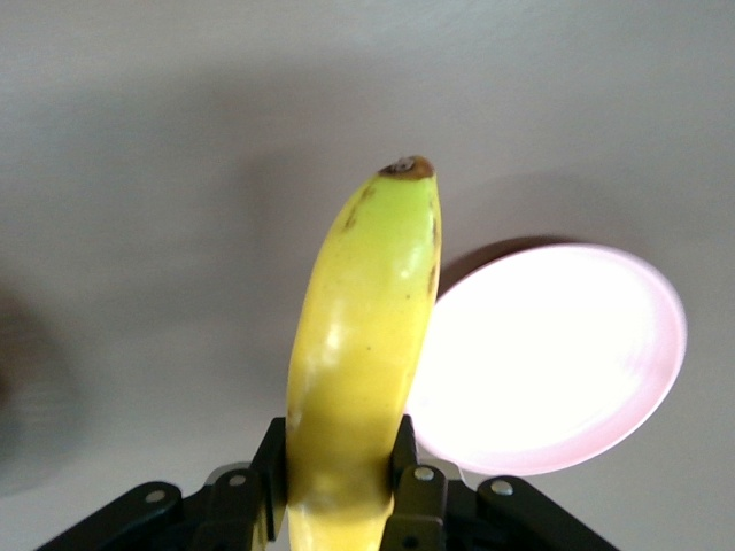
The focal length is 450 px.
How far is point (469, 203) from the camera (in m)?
0.28
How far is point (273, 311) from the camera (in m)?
0.30
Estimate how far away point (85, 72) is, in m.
0.23
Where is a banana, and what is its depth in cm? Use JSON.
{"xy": [371, 293], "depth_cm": 12.4}
